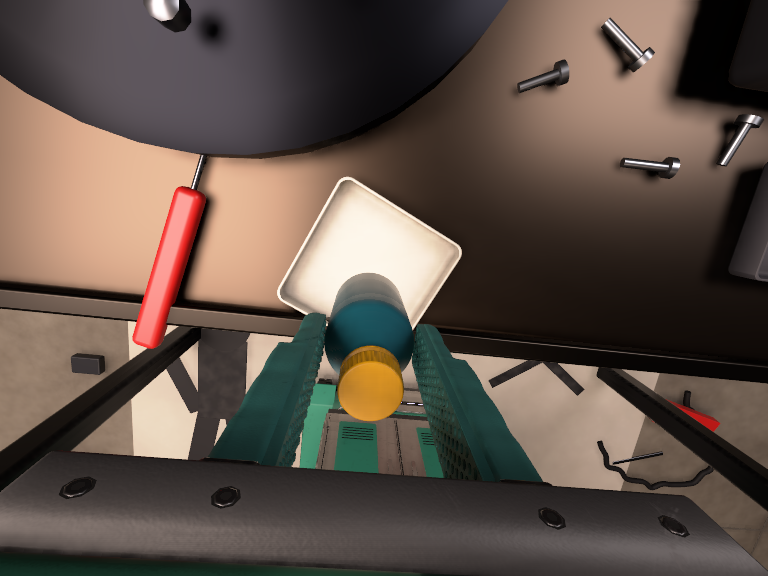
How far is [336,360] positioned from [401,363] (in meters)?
0.033

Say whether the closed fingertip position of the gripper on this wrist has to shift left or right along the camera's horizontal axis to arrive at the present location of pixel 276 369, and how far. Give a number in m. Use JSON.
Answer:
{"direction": "left", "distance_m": 0.031}

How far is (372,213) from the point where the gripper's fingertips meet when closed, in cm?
22.1

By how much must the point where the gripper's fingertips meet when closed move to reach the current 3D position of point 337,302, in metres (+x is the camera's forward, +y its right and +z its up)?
(0.019, -0.021, 0.020)

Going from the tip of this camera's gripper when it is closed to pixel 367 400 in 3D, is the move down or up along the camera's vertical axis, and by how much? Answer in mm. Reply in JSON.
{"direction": "down", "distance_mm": 18}

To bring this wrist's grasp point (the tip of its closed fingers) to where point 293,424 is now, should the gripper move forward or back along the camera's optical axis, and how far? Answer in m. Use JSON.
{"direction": "back", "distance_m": 0.097}

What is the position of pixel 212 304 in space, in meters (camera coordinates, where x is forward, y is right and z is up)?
(0.419, -0.195, -0.019)

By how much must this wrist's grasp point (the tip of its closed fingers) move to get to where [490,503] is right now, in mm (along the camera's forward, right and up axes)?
(-137, 28, -12)

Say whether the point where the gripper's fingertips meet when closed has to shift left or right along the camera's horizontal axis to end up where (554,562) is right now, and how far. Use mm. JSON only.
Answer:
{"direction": "right", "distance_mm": 35}

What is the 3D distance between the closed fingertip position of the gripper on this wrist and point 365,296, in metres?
0.024

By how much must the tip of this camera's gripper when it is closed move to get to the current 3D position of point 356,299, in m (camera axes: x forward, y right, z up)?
(-0.004, -0.007, 0.022)

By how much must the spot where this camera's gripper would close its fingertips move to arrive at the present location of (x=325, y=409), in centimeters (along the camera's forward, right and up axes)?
(94.9, -17.5, -35.2)

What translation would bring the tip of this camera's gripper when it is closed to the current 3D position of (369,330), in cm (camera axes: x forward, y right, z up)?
(-2.5, 0.1, 0.8)

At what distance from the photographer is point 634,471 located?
1.446 meters

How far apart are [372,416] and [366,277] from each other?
0.116 metres

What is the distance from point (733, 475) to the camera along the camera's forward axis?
832mm

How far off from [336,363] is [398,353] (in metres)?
0.033

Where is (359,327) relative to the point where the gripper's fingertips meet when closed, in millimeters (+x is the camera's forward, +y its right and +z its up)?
(-23, -4, 9)

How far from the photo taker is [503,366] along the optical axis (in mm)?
1300

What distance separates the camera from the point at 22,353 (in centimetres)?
121.3
